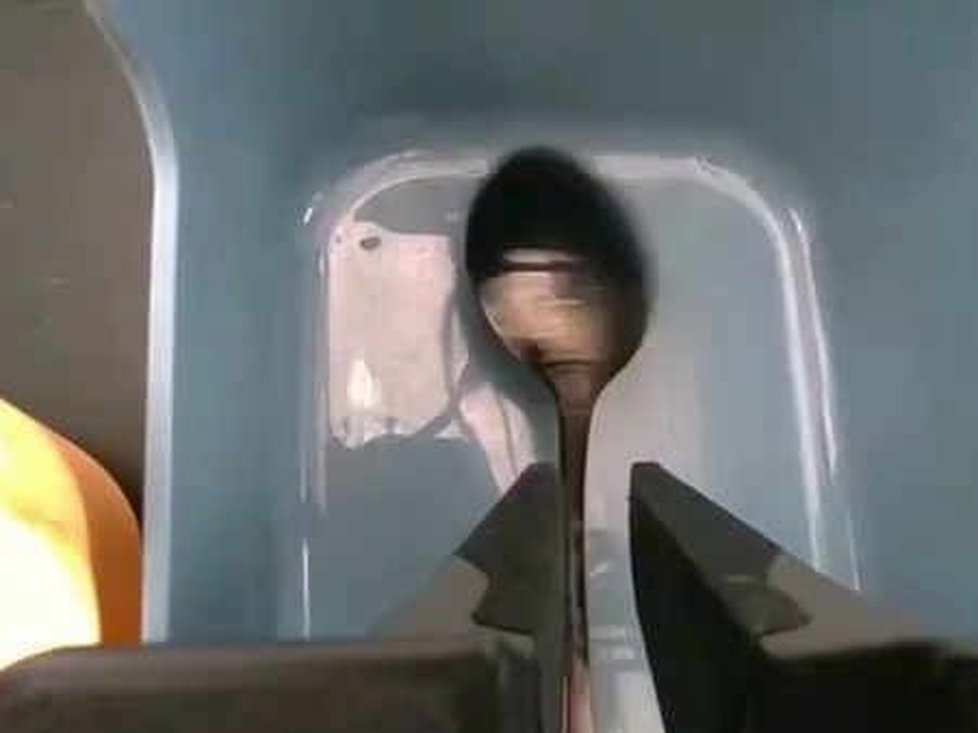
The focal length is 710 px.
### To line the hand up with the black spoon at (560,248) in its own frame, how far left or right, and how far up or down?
You'd move 0.003 m left and 0.034 m up.

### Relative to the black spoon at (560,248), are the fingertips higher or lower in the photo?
The fingertips are lower in the photo.

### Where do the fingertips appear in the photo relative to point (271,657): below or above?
In the photo, the fingertips are above point (271,657).

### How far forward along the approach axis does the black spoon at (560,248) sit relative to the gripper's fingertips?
0.035 m or so.

